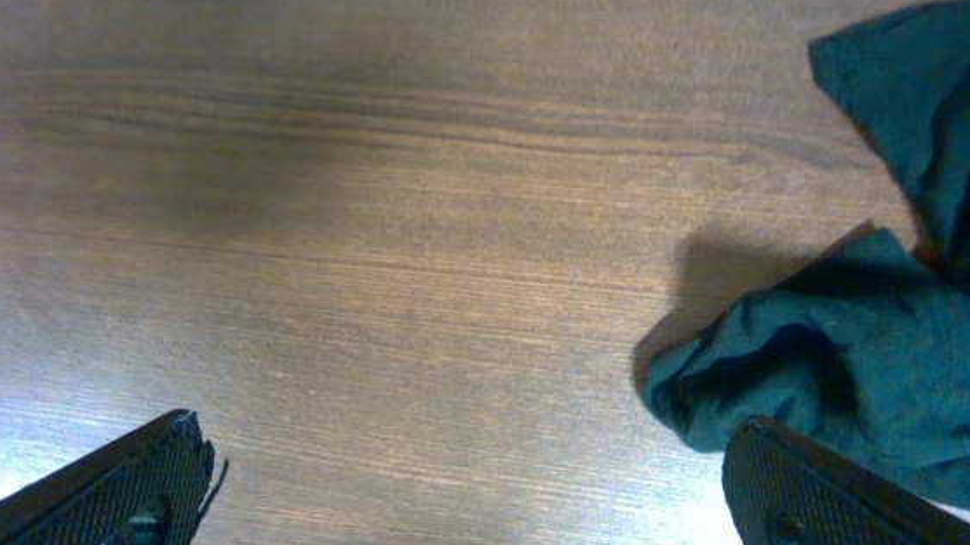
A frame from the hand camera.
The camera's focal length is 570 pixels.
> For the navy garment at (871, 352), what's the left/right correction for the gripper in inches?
6.3 in right
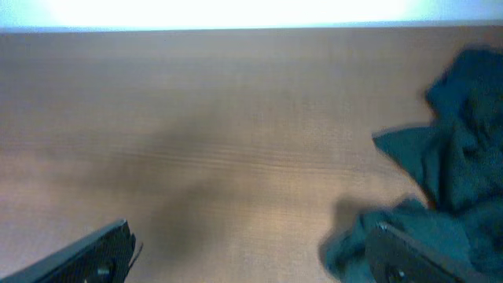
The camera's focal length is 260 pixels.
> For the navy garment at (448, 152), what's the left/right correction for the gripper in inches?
10.1 in right
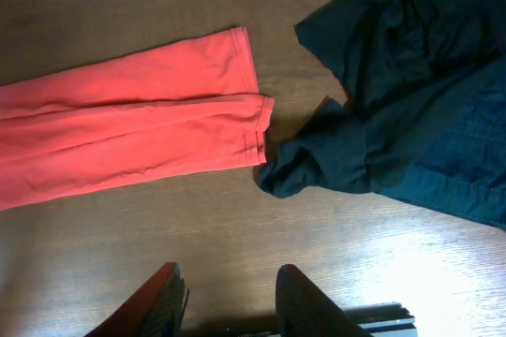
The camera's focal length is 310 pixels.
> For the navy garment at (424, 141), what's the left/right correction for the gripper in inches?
8.4 in right
